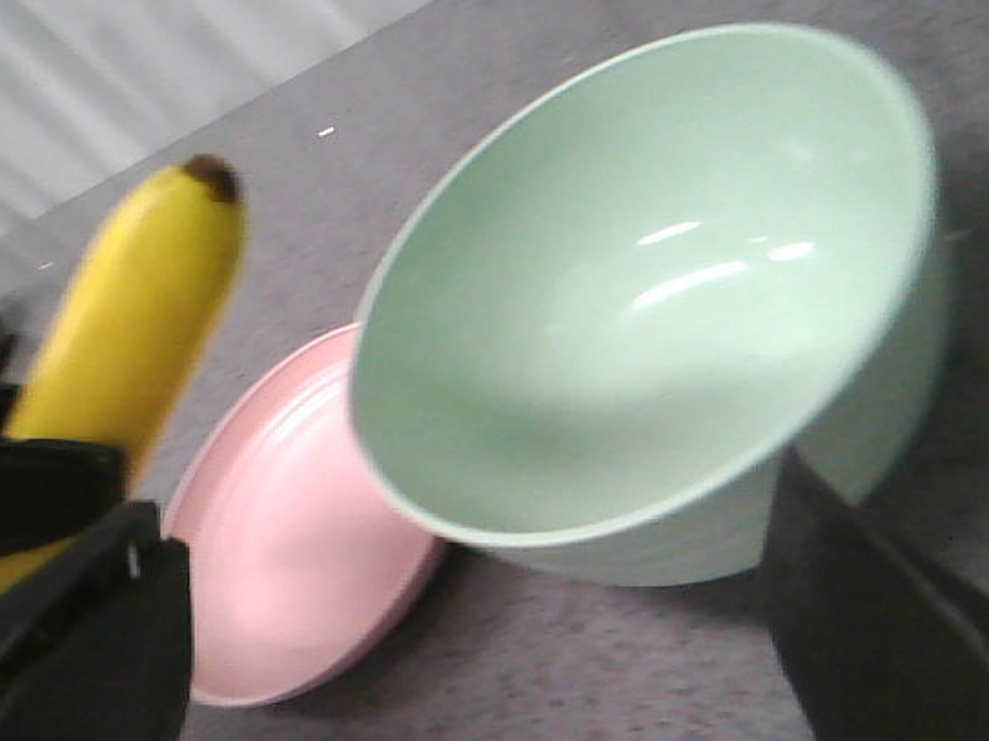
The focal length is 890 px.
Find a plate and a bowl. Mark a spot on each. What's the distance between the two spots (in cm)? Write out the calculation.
Plate: pixel (305, 565), depth ≈ 41.8 cm
Bowl: pixel (678, 279), depth ≈ 35.9 cm
Difference in the image plane ≈ 20.6 cm
Depth difference = 41.8 - 35.9 = 5.9 cm
Total distance = √(difference in the image plane² + depth difference²) = √(20.6² + 5.9²) = 21.4 cm
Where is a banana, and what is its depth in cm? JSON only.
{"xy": [135, 319], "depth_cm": 23.4}
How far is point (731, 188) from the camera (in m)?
0.345
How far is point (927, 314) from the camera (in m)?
0.216
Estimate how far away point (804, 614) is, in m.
0.104
